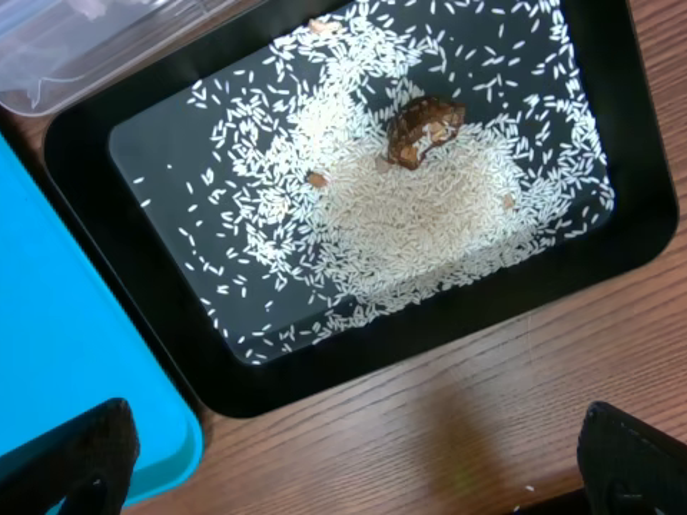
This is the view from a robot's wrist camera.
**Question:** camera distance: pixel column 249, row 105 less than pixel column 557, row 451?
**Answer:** Yes

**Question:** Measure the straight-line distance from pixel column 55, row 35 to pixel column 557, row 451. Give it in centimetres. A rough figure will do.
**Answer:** 37

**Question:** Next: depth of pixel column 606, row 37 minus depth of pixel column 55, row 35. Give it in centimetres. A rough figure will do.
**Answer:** 3

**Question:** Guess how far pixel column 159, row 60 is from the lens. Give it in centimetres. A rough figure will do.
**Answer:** 22

